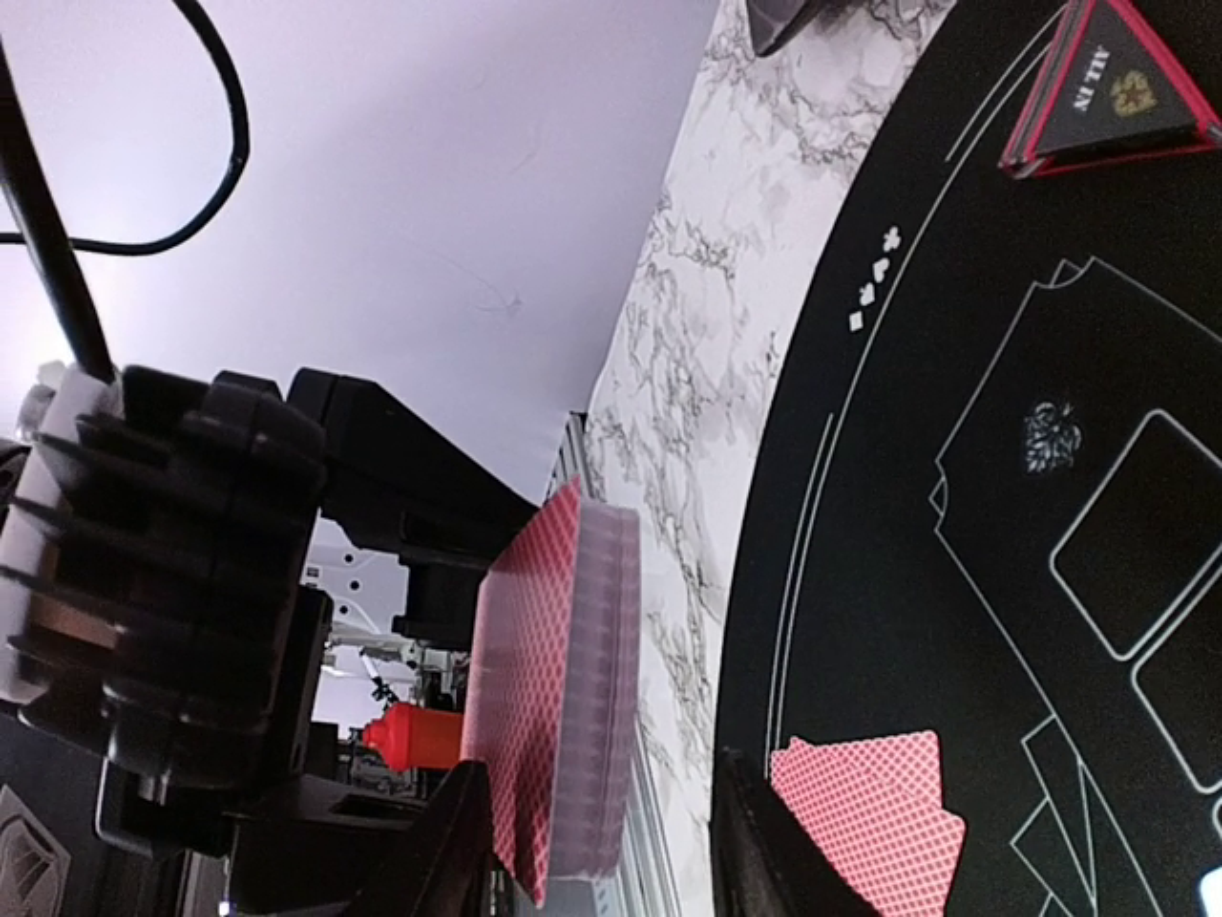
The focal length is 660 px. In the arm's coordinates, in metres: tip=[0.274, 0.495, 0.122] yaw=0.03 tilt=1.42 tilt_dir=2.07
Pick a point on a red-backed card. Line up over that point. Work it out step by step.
Red-backed card: pixel (888, 839)
Spot straight below the gripper: (602, 787)
Offset right in the image ≈ -0.057 m, after correcting for the viewing angle (in raw pixels, the point is right of the landing spot)
Offset up in the image ≈ -0.013 m
Image right, in the arm's axes = (cos(yaw), sin(yaw)) = (cos(0.03), sin(0.03)) = (1.000, 0.030)
Image up, in the arm's axes = (-sin(yaw), cos(yaw)) = (-0.030, 1.000)
Move = offset right * image right + offset up * image up = -0.057 * (1.000, 0.030) + (-0.013) * (-0.030, 1.000) = (-0.057, -0.015) m
Target = tip + move = (0.274, 0.495) + (-0.057, -0.015) = (0.217, 0.480) m
Length of the move = sqrt((-0.057)^2 + (-0.015)^2) = 0.059 m
Lined up to begin with (within 0.02 m)? 0.059 >= 0.02, so no
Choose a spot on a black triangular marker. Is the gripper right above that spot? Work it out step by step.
Black triangular marker: pixel (1114, 96)
Spot straight below the gripper: (602, 787)
Offset right in the image ≈ 0.105 m
Offset up in the image ≈ 0.117 m
Image right, in the arm's axes = (cos(yaw), sin(yaw)) = (cos(0.03), sin(0.03)) = (1.000, 0.030)
Image up, in the arm's axes = (-sin(yaw), cos(yaw)) = (-0.030, 1.000)
Move = offset right * image right + offset up * image up = 0.105 * (1.000, 0.030) + 0.117 * (-0.030, 1.000) = (0.101, 0.120) m
Target = tip + move = (0.274, 0.495) + (0.101, 0.120) = (0.375, 0.615) m
Length of the move = sqrt(0.101^2 + 0.120^2) = 0.157 m
Lined up (within 0.02 m)? 0.157 >= 0.02, so no
